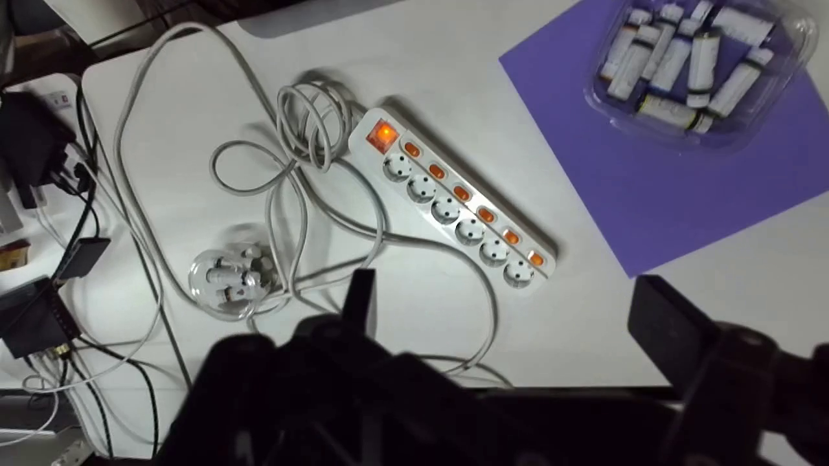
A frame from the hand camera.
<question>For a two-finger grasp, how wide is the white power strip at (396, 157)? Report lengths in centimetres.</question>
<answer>Somewhere near 8cm.</answer>
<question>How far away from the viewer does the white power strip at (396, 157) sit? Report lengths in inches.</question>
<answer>Around 24in.</answer>
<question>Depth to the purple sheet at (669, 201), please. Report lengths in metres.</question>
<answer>Looks like 0.58m.</answer>
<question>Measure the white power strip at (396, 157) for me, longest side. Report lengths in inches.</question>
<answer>Around 12in long.</answer>
